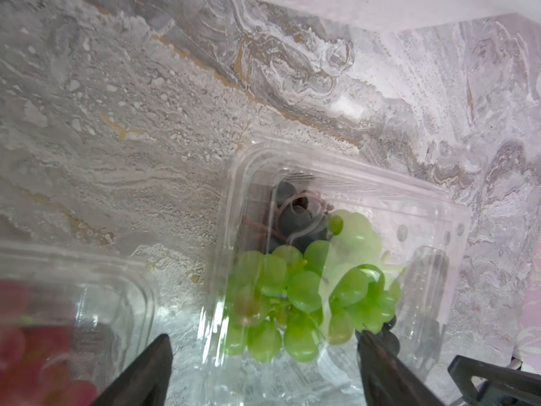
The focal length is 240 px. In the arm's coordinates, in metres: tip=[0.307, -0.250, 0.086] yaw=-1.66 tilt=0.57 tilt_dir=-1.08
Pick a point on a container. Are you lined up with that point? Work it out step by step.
Container: pixel (245, 389)
Spot straight below the gripper: (214, 271)
Offset right in the picture: about 0.022 m
Offset up in the picture: about -0.096 m
Picture right, in the arm's axes = (cos(yaw), sin(yaw)) = (cos(-1.66), sin(-1.66)) = (-0.089, -0.996)
Picture up, in the arm's axes = (-sin(yaw), cos(yaw)) = (0.996, -0.089)
Move = offset right * picture right + offset up * picture up = 0.022 * (-0.089, -0.996) + (-0.096) * (0.996, -0.089) = (-0.098, -0.013) m
Goal = tip + move = (0.307, -0.250) + (-0.098, -0.013) = (0.209, -0.263) m
Length of the move = sqrt((-0.098)^2 + (-0.013)^2) = 0.099 m
Lined up (within 0.02 m)? 0.099 >= 0.02, so no
